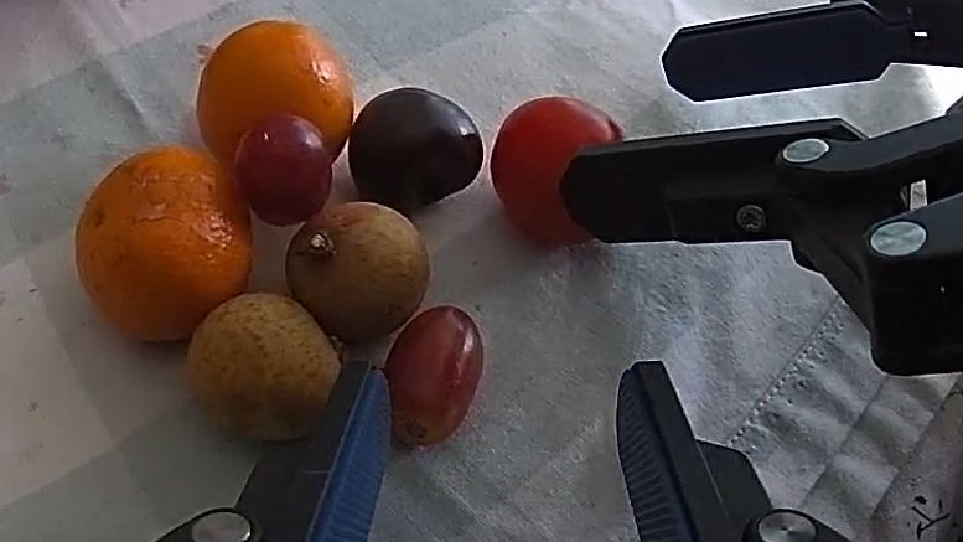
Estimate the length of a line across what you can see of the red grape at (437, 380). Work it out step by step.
Real span ≈ 2.4 cm
Opposite edges: (426, 310), (447, 438)
Apparent span = √((447 − 426)² + (438 − 310)²) = 130 px
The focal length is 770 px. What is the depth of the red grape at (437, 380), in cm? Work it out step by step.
Depth = focal length × real span ÷ apparent span = 770 × 2.4 ÷ 130 = 14.2 cm
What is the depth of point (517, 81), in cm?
21.1
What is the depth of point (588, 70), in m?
0.219
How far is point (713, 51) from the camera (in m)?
0.175
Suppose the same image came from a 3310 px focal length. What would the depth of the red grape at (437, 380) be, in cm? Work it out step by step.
Depth = focal length × real span ÷ apparent span = 3310 × 2.4 ÷ 130 = 61.1 cm
